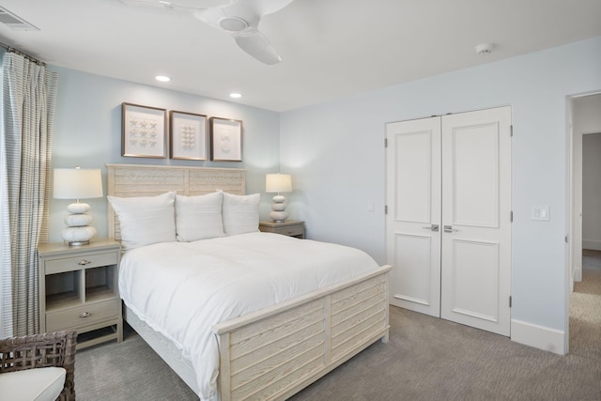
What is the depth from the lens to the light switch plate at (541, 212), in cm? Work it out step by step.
Edge pixels: (531, 213), (549, 213)
Physical size across the view ≈ 15.4 cm
Size in the image = 549 − 531 = 18 px
Focal length ≈ 320 px
Distance = focal length × physical size / size in the image = 320 × 15.4 / 18 = 273.8 cm
